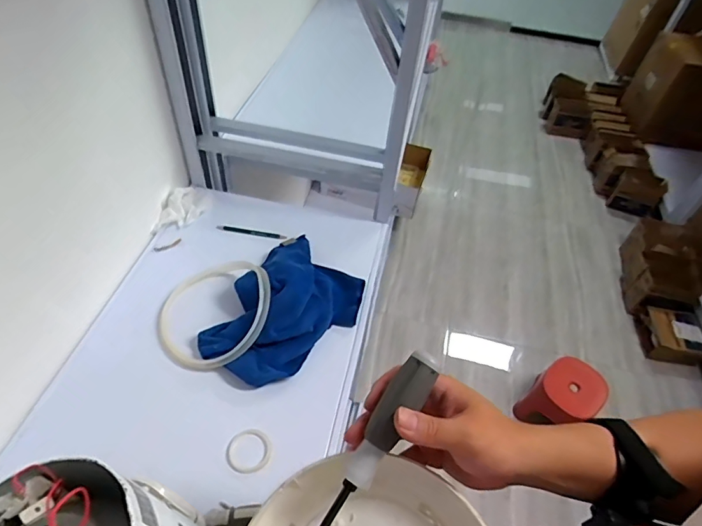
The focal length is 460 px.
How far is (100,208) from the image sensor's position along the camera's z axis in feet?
2.516

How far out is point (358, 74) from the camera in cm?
77.9

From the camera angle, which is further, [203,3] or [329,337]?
[203,3]

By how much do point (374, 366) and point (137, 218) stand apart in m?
1.220

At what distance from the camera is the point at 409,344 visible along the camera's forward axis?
192.8 cm

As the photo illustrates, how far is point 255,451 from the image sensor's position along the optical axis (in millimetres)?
600

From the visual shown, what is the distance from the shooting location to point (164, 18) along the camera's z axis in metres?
0.712

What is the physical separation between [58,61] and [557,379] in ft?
5.391

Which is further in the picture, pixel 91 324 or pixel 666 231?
pixel 666 231

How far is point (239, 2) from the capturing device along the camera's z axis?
2.743 ft

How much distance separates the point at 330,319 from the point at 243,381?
6.35 inches

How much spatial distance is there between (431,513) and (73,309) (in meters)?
0.644

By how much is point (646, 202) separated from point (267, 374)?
2.458 m

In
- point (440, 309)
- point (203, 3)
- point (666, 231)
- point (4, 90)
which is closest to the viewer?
point (4, 90)

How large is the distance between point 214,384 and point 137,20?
1.831ft

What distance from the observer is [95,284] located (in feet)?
2.520

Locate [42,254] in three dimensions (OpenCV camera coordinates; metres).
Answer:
(-0.487, -0.014, 0.722)

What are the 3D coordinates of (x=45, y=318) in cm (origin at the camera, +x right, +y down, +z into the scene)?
(-47.8, 8.6, 71.5)

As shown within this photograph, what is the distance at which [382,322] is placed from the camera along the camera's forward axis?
6.308 ft

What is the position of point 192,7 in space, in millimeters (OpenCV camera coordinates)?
(-259, -419, 749)

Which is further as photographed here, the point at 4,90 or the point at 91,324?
the point at 91,324

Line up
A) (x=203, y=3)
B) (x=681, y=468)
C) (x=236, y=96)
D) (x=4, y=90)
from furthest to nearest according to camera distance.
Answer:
(x=236, y=96)
(x=203, y=3)
(x=4, y=90)
(x=681, y=468)

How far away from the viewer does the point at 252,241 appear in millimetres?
860
